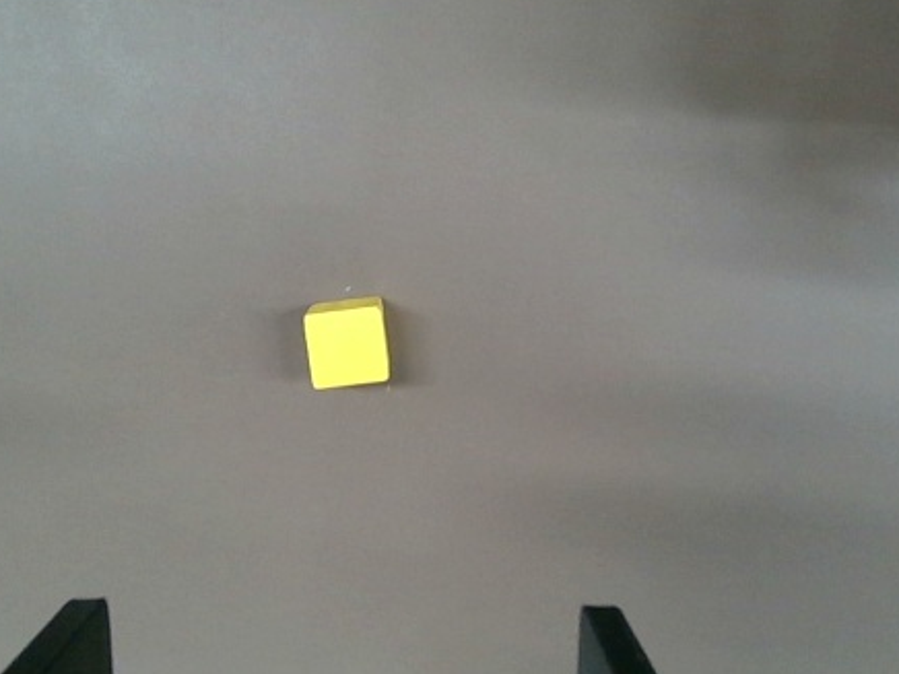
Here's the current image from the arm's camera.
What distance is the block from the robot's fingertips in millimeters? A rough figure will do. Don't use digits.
Three hundred fifty-one millimetres.
